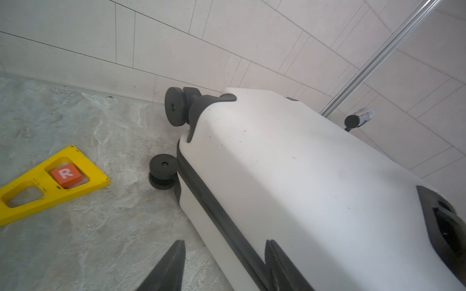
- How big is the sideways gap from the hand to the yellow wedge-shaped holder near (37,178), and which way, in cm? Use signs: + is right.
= -28.9
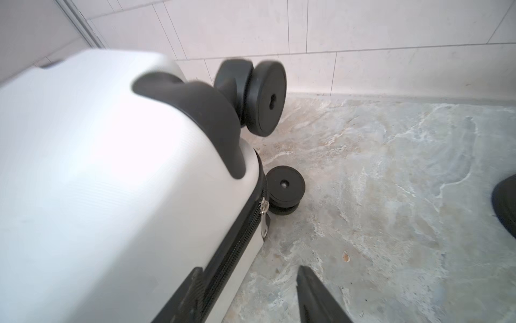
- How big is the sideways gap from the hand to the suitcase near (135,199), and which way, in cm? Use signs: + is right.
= -5.7
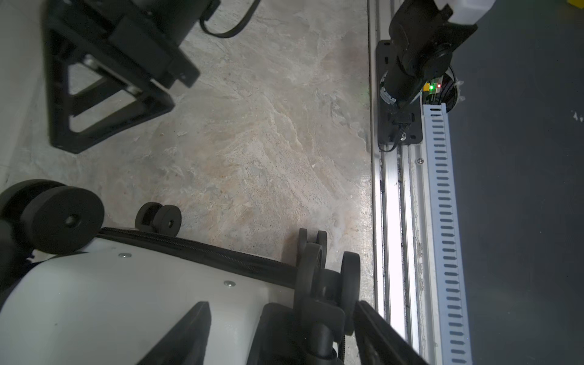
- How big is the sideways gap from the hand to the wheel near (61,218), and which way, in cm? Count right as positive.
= -19.8
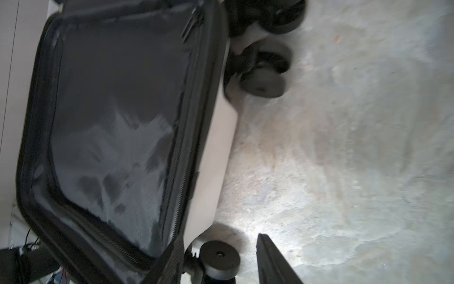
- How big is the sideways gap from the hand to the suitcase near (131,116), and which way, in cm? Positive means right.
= -10.5
